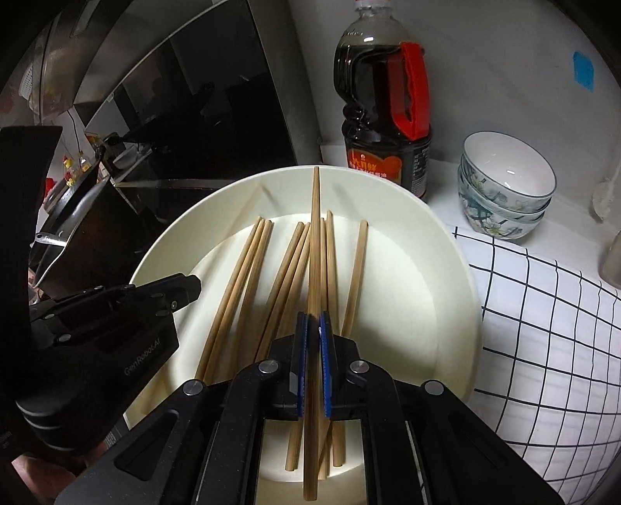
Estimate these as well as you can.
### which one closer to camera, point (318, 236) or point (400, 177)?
point (318, 236)

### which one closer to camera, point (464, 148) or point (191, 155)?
point (464, 148)

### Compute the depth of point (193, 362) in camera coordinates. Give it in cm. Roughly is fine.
19

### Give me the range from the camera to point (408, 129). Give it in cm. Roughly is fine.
19

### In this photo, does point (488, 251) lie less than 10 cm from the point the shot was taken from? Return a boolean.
false

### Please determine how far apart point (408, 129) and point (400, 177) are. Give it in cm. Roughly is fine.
5

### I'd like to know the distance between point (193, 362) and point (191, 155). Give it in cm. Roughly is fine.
37

